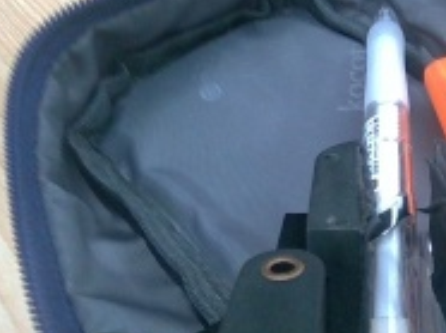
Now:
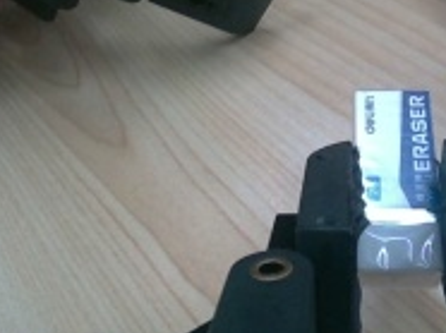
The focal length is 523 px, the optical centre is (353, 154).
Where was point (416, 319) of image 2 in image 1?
out of view
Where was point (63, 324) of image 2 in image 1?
out of view
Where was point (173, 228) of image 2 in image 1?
out of view
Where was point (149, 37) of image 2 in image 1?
out of view
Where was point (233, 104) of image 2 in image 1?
out of view
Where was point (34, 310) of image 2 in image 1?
out of view
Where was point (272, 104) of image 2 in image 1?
out of view
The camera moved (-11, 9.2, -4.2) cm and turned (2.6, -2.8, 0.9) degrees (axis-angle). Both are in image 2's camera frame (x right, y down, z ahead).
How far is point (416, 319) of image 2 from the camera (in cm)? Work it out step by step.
Same point in image 1: out of view, so can't triangulate
Depth ≈ 12.5 cm
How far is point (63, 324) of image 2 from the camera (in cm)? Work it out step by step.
Same point in image 1: out of view, so can't triangulate
Depth ≈ 13.5 cm
